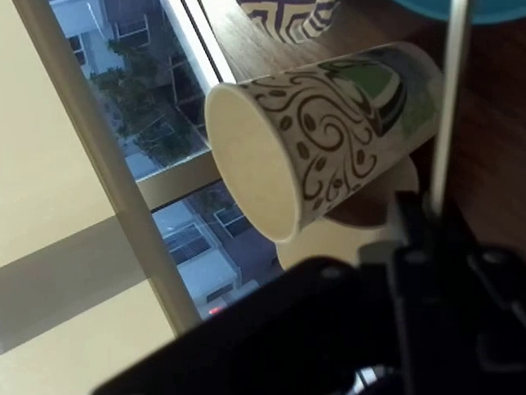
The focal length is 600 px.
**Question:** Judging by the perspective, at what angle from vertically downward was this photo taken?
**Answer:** 68 deg

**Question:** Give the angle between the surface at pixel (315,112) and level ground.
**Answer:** 84 deg

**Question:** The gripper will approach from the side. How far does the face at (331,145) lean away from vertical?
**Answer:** 6 deg

